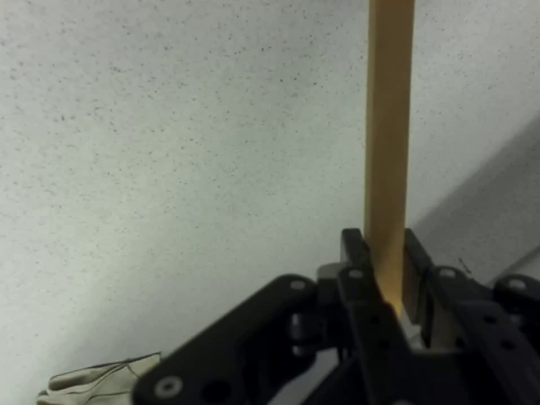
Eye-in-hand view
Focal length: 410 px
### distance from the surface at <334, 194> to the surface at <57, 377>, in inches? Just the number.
16.4

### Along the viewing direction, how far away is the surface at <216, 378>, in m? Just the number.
0.087

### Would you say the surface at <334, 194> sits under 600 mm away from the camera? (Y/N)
Y

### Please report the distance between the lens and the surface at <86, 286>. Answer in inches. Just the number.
16.6

